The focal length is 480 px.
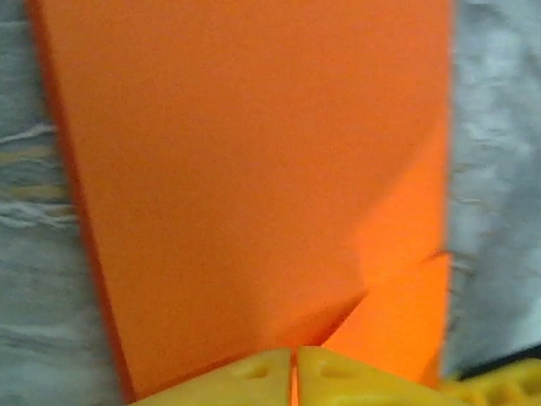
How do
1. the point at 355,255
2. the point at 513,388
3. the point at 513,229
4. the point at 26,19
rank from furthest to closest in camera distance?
the point at 513,229
the point at 513,388
the point at 355,255
the point at 26,19

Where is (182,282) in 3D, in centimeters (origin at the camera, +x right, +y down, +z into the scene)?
(-1.6, 1.4, 8.8)

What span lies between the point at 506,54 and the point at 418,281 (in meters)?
0.076

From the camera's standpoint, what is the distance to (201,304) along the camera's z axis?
9.1cm

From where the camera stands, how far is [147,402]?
70 mm

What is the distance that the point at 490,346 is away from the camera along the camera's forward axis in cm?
18.1

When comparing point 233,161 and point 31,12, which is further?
point 233,161

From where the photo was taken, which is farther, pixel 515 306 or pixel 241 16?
pixel 515 306

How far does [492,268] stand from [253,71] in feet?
0.409

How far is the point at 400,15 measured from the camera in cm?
11.2

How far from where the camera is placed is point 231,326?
0.318 feet

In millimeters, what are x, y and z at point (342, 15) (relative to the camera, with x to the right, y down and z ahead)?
(15, -40, 100)

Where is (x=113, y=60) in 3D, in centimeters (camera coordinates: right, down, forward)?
(-2.4, -2.1, 7.2)

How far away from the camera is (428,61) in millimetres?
122

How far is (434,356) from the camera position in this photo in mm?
150

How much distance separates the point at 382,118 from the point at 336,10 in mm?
28

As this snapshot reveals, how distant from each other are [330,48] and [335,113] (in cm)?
1.4

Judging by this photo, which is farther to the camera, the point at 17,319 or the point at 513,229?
the point at 513,229

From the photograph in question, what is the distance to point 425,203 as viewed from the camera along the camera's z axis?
0.437ft

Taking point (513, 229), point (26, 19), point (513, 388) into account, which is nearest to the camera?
point (26, 19)

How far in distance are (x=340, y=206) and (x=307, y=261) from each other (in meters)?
0.015

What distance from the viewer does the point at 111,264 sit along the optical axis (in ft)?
0.257

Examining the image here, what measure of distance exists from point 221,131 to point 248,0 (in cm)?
2.4
